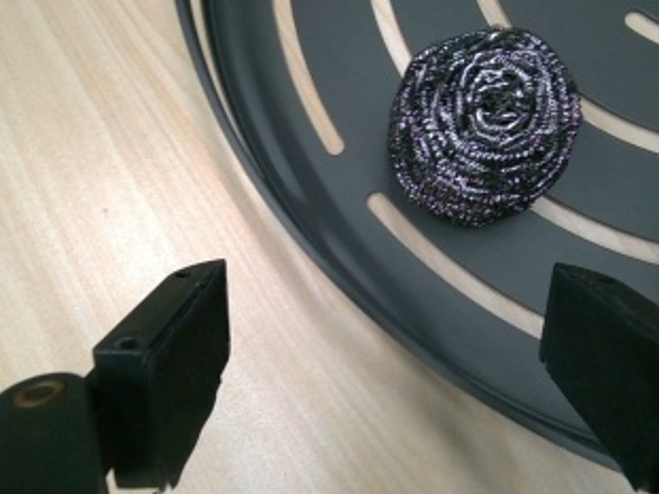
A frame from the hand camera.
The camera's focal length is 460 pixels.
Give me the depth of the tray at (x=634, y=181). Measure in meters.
I'd estimate 0.167m.
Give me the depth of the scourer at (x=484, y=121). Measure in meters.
I'd estimate 0.137m.
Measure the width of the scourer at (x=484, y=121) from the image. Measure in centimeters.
6.0cm wide.
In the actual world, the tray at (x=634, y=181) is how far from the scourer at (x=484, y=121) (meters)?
approx 0.073m
